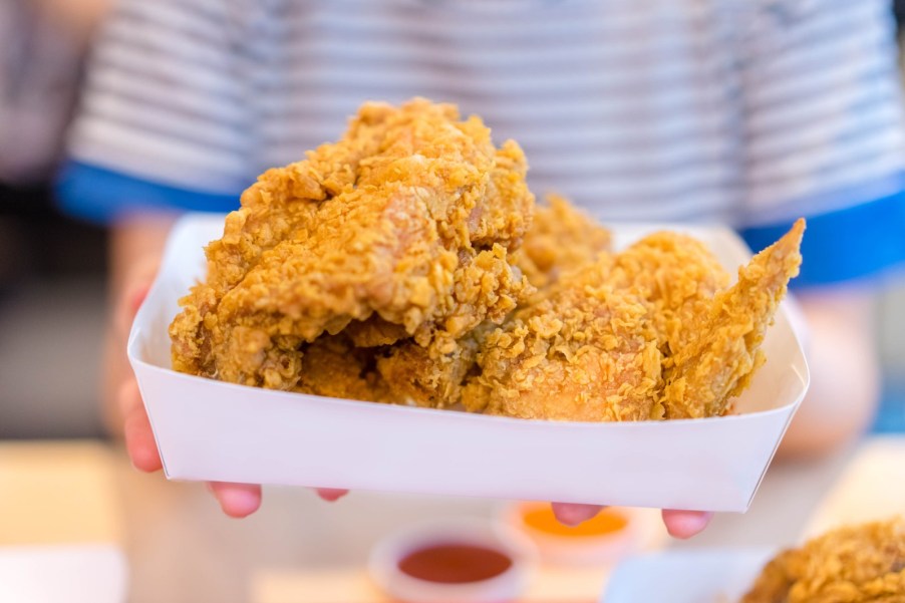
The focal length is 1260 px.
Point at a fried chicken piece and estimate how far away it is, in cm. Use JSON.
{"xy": [362, 247], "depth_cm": 33.6}
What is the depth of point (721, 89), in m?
0.66
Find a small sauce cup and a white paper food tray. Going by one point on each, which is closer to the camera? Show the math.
Small sauce cup: at (581, 537), depth ≈ 52.2 cm
White paper food tray: at (449, 435), depth ≈ 34.3 cm
Comparison: 34.3 < 52.2
Closer: white paper food tray
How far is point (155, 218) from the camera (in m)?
0.65
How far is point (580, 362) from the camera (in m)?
0.38
